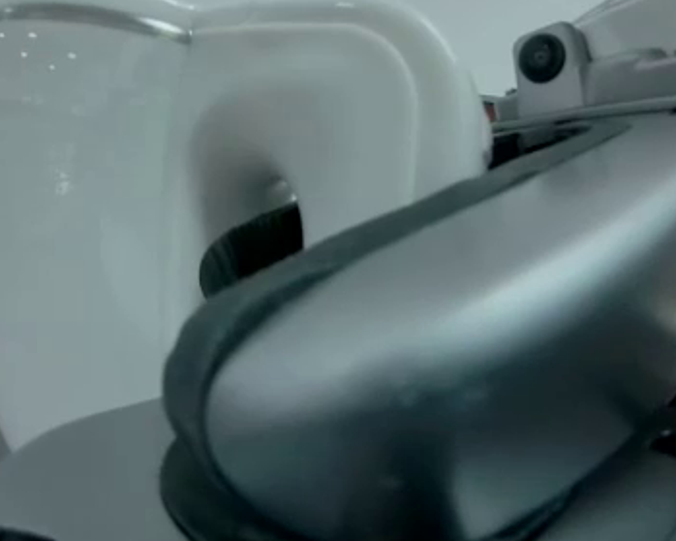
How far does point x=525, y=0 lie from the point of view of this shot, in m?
0.736 metres
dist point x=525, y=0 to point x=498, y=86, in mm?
416 millimetres
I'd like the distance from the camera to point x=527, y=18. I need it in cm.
75.8 centimetres
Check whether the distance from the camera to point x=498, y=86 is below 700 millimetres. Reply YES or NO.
NO
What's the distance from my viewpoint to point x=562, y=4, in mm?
663 millimetres
